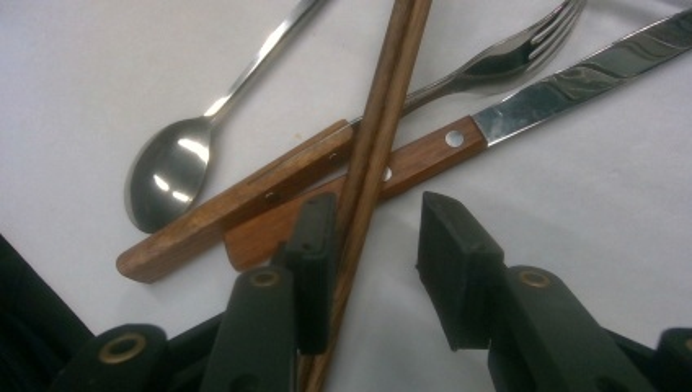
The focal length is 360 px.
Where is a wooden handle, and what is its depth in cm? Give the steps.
Location: (167, 249)
Endpoints: (125, 275), (352, 135)
Apparent size = √((352 − 125)² + (275 − 135)²) = 267 px
Real size ≈ 9.5 cm
Depth = focal length × real size / apparent size = 360 × 9.5 / 267 = 12.8 cm
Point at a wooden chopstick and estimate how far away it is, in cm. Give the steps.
Location: (372, 142)
Endpoints: (343, 188), (378, 198)
Apparent size = √((378 − 343)² + (198 − 188)²) = 36 px
Real size ≈ 1.2 cm
Depth = focal length × real size / apparent size = 360 × 1.2 / 36 = 12.0 cm
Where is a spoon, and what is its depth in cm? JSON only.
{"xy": [172, 162], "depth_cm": 15.0}
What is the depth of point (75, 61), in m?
0.184
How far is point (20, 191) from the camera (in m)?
0.168
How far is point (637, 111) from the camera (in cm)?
12.1
